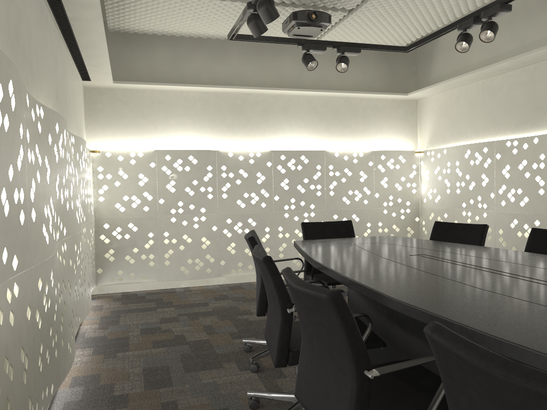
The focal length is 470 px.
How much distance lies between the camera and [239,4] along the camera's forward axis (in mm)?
3794

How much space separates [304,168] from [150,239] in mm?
1753

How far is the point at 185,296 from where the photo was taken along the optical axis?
14.8 ft

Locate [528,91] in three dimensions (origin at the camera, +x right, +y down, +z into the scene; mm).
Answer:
(2191, -977, 4077)

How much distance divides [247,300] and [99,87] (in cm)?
249

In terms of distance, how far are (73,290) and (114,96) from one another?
2447 millimetres

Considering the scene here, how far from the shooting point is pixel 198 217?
481cm

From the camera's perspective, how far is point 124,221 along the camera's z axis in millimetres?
4566

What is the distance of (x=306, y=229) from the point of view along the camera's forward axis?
3.53m

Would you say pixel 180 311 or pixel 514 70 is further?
pixel 514 70

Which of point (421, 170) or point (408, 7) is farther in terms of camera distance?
point (421, 170)

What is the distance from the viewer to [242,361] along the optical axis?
2793 millimetres

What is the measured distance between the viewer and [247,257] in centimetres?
496

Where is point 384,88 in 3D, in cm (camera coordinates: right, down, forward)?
(129, -136, 551)

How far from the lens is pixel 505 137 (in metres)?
4.34

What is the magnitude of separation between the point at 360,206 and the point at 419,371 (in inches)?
148

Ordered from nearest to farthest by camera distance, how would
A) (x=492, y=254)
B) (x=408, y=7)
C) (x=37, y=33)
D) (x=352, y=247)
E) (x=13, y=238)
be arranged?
(x=13, y=238) → (x=37, y=33) → (x=492, y=254) → (x=352, y=247) → (x=408, y=7)

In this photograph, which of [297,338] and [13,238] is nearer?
[13,238]

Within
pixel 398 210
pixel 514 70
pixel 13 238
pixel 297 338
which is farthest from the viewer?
pixel 398 210

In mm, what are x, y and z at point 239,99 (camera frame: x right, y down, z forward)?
(-359, -1117, 5017)

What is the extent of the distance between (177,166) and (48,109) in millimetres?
2693

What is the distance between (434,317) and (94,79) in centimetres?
384

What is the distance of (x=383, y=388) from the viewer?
1.48m
